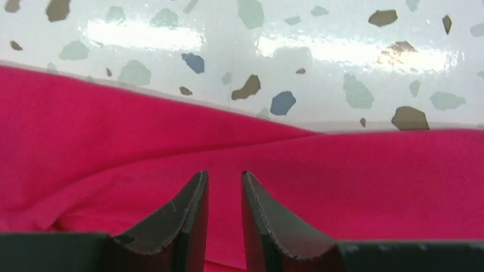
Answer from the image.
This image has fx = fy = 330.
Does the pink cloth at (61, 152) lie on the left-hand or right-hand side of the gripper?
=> Left.
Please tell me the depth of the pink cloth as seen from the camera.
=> 21.3 centimetres.
